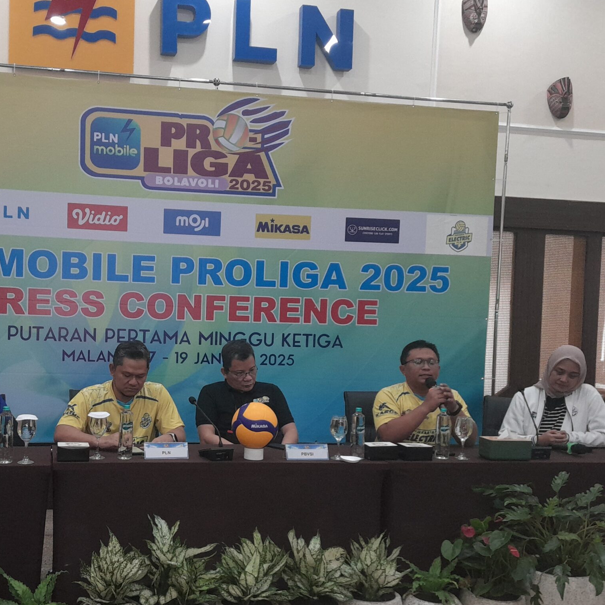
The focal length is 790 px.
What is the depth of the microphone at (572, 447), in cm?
409.2
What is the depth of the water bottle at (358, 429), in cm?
371.0
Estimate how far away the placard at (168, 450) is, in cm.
352.8
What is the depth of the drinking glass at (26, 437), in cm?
329.8
